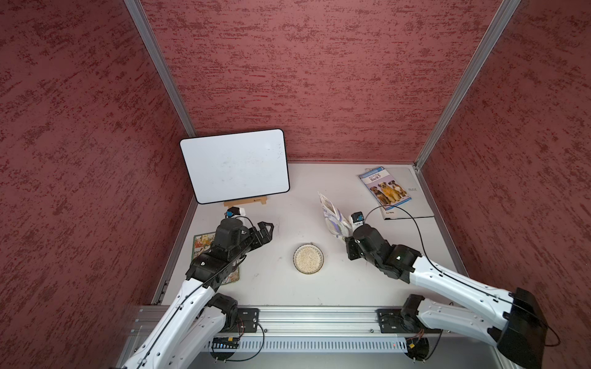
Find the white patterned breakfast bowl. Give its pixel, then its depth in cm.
(308, 259), 83.9 cm
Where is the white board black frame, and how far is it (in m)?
(223, 167), 0.946 m
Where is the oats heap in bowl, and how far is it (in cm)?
(308, 259), 83.9 cm
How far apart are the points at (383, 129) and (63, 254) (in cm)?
120.3
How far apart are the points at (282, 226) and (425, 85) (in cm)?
85.6
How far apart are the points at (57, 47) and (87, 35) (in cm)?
10.6
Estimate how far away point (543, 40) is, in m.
0.634
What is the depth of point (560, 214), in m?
0.585
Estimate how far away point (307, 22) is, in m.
0.756
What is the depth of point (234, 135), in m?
0.896
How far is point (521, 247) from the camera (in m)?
0.688
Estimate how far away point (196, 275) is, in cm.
51.2
